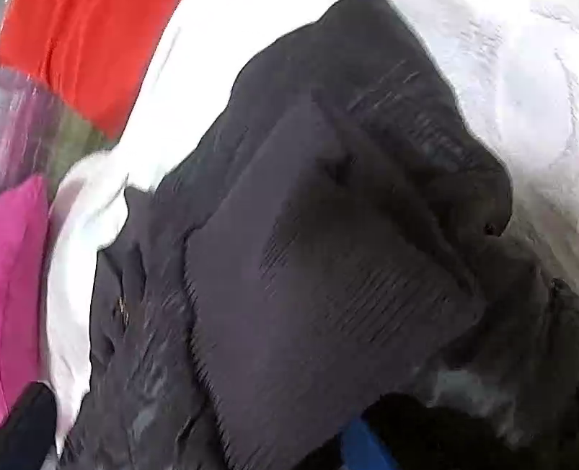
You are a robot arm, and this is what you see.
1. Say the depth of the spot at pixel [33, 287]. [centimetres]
52.4
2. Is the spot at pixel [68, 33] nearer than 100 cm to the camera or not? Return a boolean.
true
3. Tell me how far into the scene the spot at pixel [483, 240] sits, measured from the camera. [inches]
3.9
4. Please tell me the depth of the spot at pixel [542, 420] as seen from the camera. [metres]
0.077
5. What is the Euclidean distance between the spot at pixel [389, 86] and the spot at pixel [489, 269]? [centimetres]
6.3
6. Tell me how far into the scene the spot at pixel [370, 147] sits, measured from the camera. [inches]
4.5
